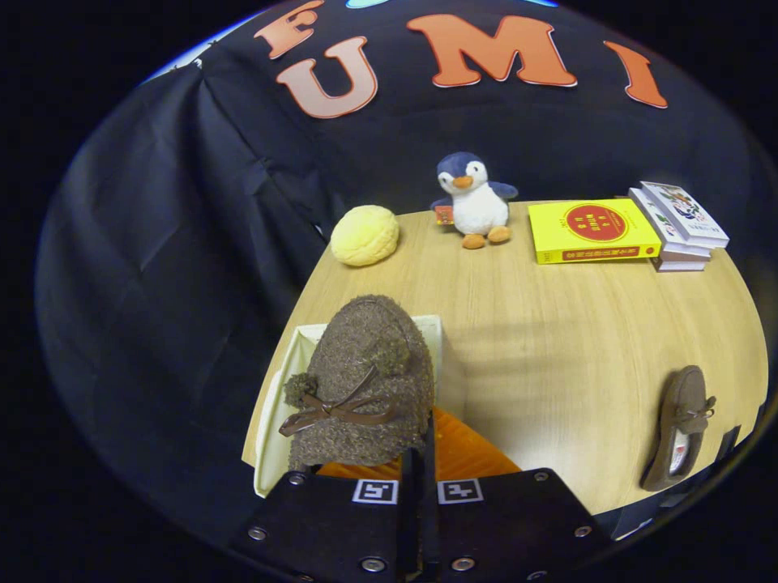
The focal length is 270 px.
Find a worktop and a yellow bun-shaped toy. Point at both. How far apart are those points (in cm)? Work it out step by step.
Worktop: at (563, 340), depth ≈ 37.4 cm
Yellow bun-shaped toy: at (365, 235), depth ≈ 54.4 cm
Difference across the image ≈ 41.6 cm
Depth difference = 54.4 − 37.4 = 17.0 cm
Total distance = √(difference across the image² + depth difference²) = √(41.6² + 17.0²) = 44.9 cm
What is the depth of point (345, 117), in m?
0.584
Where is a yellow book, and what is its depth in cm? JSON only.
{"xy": [592, 231], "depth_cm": 42.5}
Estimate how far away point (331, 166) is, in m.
0.782
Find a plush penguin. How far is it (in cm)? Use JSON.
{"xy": [474, 201], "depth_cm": 49.9}
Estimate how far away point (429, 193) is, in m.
0.778
